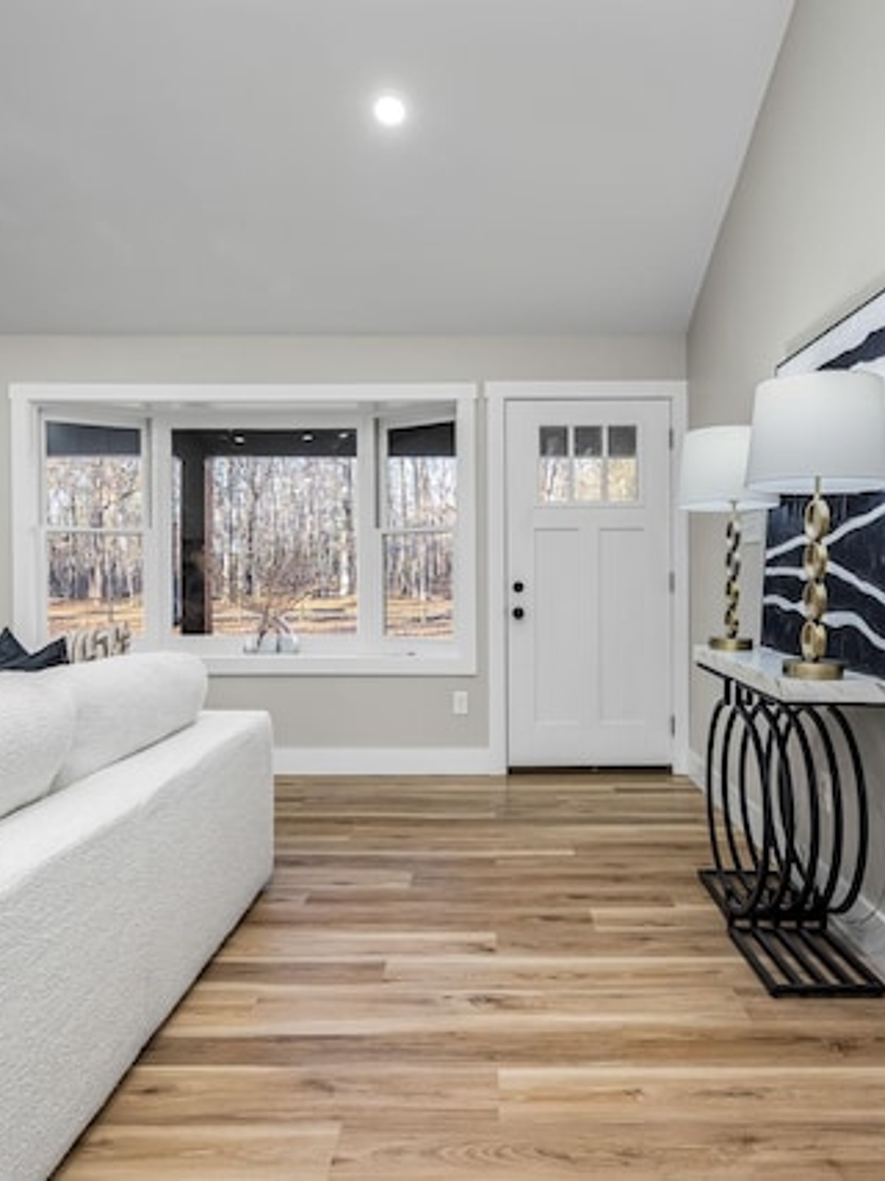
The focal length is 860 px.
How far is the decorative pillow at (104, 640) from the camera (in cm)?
245.5
